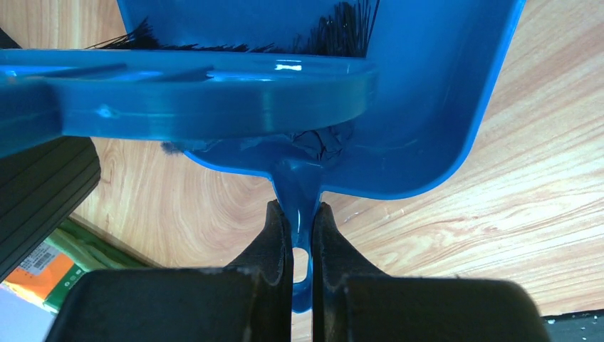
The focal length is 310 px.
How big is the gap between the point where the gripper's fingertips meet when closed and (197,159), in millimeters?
56

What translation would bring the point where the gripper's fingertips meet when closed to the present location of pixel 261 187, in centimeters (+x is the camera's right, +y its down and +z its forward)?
(-2.5, -1.0, 2.9)

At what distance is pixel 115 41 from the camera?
0.140 meters

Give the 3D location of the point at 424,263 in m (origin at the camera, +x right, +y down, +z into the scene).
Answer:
(0.066, 0.051, 0.174)

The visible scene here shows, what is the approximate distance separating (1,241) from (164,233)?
11.2 cm

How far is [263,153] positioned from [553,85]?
0.335ft

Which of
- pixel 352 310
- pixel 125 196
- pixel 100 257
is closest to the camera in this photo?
pixel 352 310

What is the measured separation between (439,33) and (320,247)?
75mm

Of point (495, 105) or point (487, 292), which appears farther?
point (495, 105)

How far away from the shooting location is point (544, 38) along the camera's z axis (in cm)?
8.7

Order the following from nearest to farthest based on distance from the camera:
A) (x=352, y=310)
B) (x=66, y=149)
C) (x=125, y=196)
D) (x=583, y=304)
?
(x=352, y=310), (x=583, y=304), (x=66, y=149), (x=125, y=196)

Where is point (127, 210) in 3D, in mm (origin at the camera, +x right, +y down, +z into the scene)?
(-156, 31, 264)

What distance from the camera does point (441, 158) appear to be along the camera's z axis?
0.345 feet

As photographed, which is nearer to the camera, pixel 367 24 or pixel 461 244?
pixel 367 24

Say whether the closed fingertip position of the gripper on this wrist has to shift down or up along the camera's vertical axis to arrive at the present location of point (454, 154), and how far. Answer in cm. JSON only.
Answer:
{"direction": "up", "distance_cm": 2.4}

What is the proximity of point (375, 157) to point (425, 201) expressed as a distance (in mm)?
40

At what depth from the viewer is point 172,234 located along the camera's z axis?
264 mm

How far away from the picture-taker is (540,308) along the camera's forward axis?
16.6cm

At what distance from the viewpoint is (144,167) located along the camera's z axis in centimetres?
20.8

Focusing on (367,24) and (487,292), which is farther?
(367,24)

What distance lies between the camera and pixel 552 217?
0.413 ft

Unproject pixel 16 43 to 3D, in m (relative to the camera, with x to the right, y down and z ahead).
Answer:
(-0.158, -0.071, 0.166)

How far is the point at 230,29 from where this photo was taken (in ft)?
0.373

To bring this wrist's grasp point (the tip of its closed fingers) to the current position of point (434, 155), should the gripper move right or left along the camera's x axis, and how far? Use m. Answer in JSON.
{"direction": "right", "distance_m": 0.046}

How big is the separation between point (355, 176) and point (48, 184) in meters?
0.185

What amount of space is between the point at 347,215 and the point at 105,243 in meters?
0.300

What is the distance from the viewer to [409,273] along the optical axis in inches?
7.30
